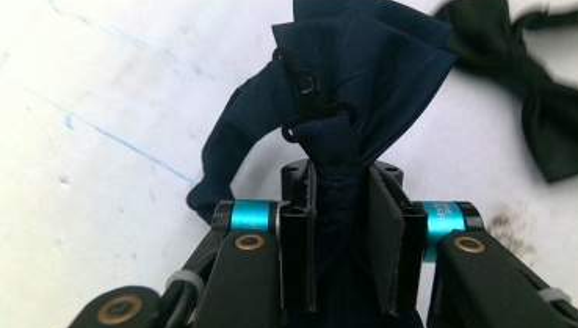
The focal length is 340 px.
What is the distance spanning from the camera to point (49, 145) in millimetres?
194

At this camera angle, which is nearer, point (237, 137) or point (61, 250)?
point (237, 137)

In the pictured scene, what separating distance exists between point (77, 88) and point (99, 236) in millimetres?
88

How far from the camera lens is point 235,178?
6.63 inches

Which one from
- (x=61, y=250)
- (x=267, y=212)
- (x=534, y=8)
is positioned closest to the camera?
(x=267, y=212)

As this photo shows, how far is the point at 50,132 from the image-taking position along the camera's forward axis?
196mm

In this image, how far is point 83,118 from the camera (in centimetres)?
19.5

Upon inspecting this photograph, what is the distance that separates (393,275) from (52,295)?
0.17m

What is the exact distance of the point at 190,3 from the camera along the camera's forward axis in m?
0.20

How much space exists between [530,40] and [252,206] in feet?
0.53

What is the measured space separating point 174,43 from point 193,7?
0.082 feet

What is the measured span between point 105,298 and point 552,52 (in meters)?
0.20

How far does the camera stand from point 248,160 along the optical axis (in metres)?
0.17

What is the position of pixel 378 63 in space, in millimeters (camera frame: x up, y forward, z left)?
(25, 85, -23)

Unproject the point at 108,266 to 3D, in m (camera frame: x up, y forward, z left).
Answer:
(-0.050, 0.168, 0.088)

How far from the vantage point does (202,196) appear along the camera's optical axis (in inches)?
5.86

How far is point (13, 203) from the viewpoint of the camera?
0.617 ft

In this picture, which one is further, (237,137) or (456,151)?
(456,151)

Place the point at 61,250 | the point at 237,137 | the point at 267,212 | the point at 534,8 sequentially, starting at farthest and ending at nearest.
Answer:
1. the point at 61,250
2. the point at 534,8
3. the point at 237,137
4. the point at 267,212

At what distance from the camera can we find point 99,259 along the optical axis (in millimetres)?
170

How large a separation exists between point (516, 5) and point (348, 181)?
14.7 cm

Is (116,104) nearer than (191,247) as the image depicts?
No

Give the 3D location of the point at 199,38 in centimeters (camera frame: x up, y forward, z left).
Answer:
(7.0, 19.5, 5.0)
